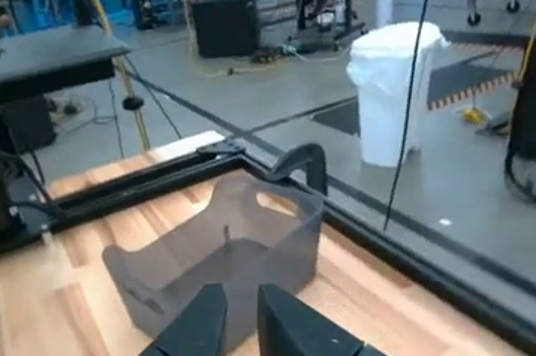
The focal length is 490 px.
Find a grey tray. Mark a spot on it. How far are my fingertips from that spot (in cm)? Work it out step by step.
Where the fingertips would meet: at (248, 300), depth ~ 10.9 cm
Grey tray: at (243, 246), depth ~ 56.8 cm
Forward = object depth - fingertip depth = 56.8 - 10.9 = 45.9 cm
Right of the fingertips ~ 3.9 cm
Down from the fingertips ~ 1.4 cm
Straight-line distance = sqrt(forward**2 + right**2 + down**2) = sqrt(45.9**2 + 3.9**2 + 1.4**2) = 46.1 cm
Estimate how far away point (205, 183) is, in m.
0.738
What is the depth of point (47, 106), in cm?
344.5
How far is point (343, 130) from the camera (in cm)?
279.1
